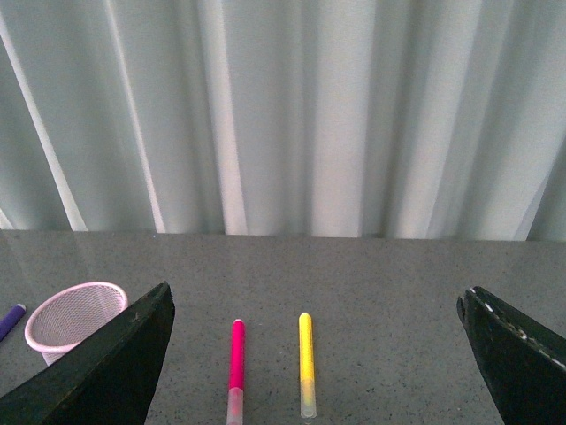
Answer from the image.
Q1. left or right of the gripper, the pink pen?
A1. left

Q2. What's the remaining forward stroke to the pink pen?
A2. Around 24.1 centimetres forward.

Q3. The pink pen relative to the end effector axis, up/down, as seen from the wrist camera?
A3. Nudge it 27.8 centimetres down.

